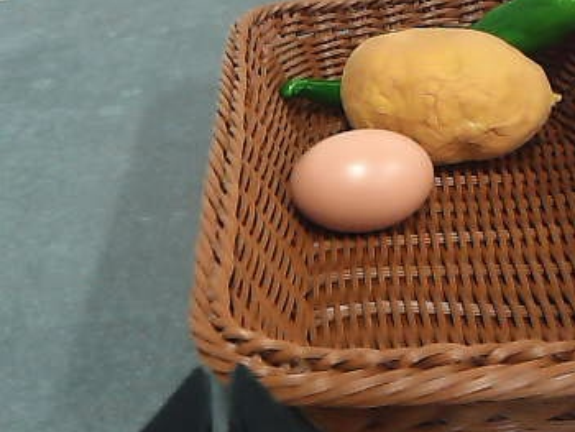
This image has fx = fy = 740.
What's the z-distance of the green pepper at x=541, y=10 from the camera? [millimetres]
376
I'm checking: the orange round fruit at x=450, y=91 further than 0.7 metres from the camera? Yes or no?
no
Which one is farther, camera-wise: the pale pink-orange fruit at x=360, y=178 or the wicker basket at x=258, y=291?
pale pink-orange fruit
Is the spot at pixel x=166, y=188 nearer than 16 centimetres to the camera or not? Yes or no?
no
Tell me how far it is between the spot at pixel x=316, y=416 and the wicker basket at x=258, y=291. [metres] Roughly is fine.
0.05
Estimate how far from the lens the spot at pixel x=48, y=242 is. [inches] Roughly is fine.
14
